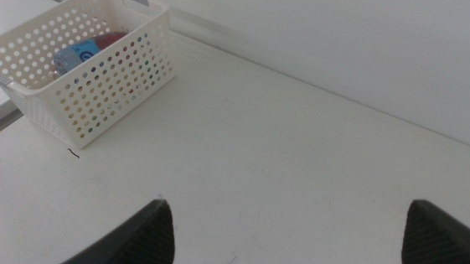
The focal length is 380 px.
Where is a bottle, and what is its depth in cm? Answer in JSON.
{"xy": [79, 52], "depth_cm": 62.4}
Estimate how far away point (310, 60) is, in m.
0.693
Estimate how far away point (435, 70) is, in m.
0.560
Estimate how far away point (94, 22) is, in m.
0.715
